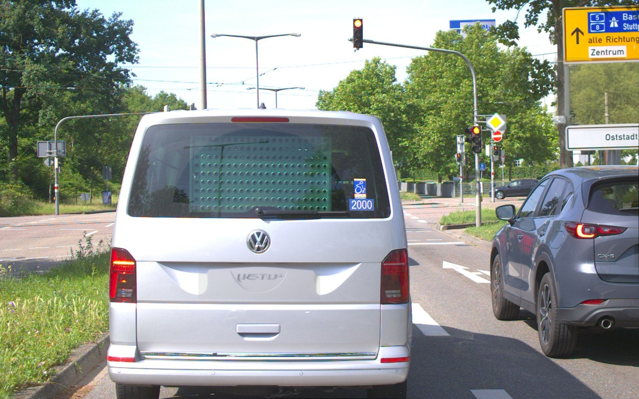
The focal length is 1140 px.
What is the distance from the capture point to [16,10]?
75.9 metres

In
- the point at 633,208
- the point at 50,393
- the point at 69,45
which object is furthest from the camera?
the point at 69,45

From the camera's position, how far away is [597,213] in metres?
9.19

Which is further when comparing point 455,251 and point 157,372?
point 455,251

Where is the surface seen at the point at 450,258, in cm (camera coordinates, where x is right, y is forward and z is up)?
(269, 2301, -126)

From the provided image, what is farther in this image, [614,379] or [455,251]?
[455,251]

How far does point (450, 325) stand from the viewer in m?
12.0

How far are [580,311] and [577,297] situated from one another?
0.12 m

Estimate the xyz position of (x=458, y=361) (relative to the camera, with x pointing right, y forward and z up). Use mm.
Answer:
(1203, 9706, -1403)

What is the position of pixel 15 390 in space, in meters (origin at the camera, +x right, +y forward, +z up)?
(-1.90, 7.20, -1.22)

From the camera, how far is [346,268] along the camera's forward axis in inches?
254

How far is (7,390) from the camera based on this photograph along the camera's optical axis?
23.4 ft

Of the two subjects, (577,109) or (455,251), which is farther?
(455,251)

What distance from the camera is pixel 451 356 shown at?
9.97m

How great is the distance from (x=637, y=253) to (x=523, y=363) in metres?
1.50

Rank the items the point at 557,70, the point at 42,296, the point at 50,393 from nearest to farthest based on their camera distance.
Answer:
the point at 50,393, the point at 42,296, the point at 557,70

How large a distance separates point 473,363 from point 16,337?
374 centimetres

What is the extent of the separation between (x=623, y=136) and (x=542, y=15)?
499 centimetres

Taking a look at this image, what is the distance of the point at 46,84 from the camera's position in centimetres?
7492

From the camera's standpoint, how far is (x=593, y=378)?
8993 mm

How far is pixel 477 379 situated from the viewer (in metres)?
8.81

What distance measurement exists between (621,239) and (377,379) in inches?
129

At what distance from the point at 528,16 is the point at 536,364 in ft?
62.5
